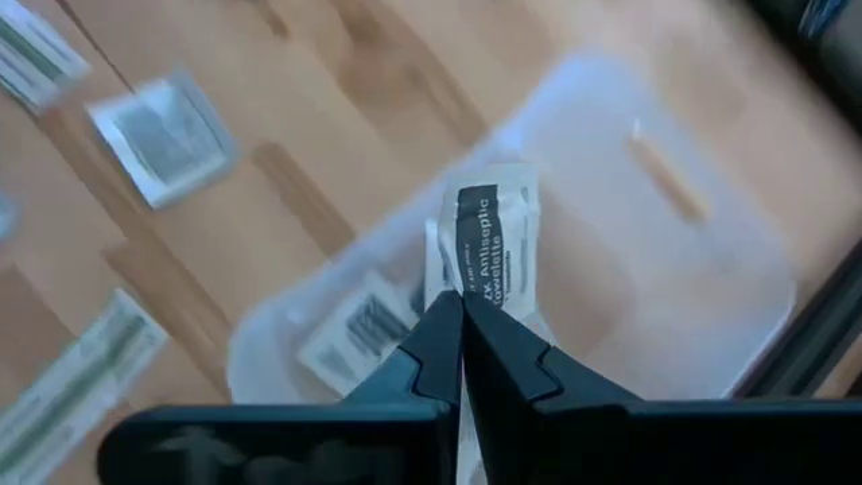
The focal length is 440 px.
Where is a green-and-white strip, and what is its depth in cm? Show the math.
Location: (82, 385)
Endpoints: (46, 372), (99, 420)
Size in pixels = √((99 − 46)² + (420 − 372)²) = 72 px
Real size ≈ 3.2 cm
Depth = focal length × real size ÷ size in pixels = 440 × 3.2 ÷ 72 = 19.6 cm
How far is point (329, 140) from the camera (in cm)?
23.6
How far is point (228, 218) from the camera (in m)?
0.220
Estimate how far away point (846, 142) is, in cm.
30.4
